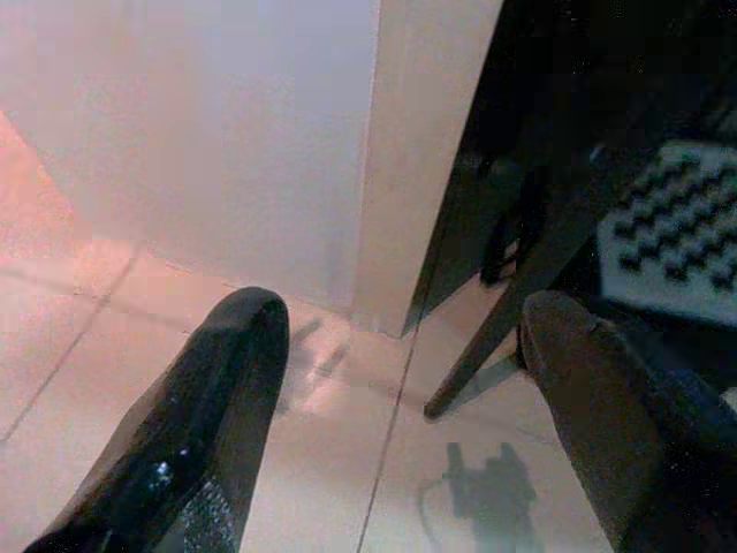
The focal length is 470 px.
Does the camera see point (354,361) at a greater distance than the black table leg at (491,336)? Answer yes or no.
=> yes
